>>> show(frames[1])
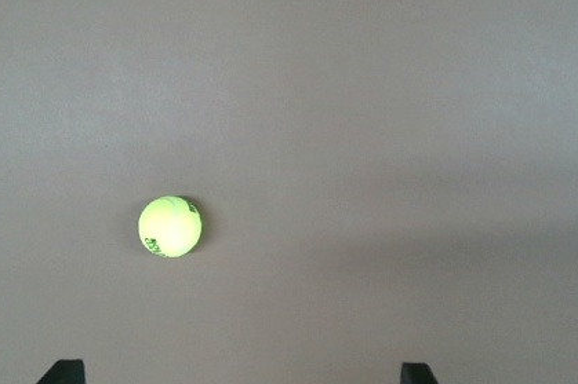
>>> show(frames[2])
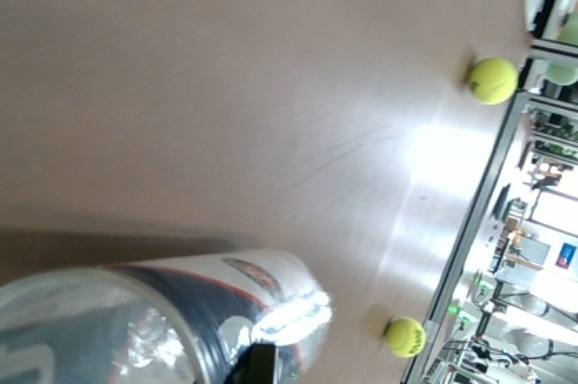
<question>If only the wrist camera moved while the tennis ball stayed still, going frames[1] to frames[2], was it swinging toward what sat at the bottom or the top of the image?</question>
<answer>The top</answer>
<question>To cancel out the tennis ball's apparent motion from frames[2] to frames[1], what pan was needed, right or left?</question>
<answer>Left</answer>
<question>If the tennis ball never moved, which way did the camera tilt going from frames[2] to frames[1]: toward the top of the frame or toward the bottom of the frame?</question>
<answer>Toward the bottom of the frame</answer>
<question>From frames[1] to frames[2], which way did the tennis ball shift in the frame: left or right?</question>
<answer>Right</answer>
